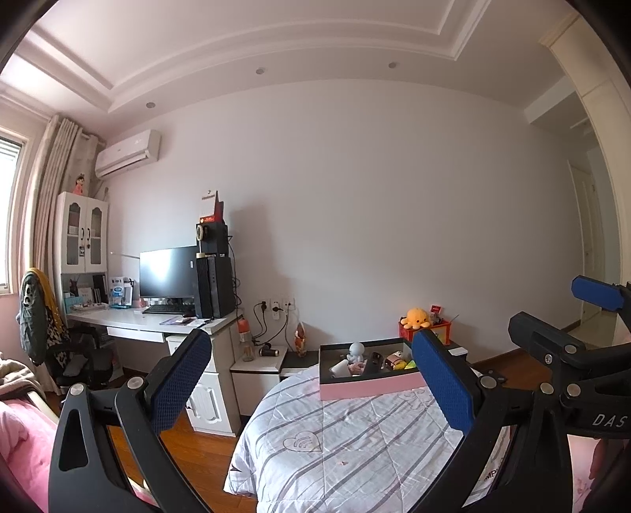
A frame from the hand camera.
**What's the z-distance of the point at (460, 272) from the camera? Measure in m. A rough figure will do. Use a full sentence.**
The estimated depth of the point at (460, 272) from the camera is 1.60 m.

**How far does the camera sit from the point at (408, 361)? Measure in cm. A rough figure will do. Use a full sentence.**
From the viewpoint of this photo, the point at (408, 361) is 66 cm away.

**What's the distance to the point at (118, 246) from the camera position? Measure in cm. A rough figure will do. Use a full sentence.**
Relative to the camera, the point at (118, 246) sits at a depth of 175 cm.

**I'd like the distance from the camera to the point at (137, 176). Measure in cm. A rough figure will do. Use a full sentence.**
From the viewpoint of this photo, the point at (137, 176) is 177 cm away.

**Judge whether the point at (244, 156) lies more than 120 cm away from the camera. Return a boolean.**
true

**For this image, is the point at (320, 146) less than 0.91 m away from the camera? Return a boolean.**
false

